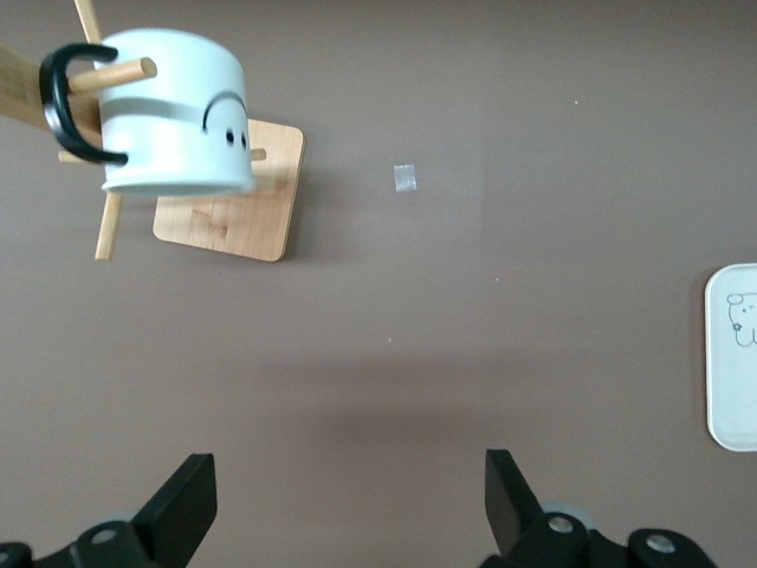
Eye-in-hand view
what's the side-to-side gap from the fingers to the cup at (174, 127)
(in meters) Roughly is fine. Left 0.11 m.
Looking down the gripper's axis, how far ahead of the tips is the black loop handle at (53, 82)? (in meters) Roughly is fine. 0.08 m.
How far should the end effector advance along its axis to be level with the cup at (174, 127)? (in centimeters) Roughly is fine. 12 cm.
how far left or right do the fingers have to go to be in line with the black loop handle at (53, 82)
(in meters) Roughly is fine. Left 0.16 m.
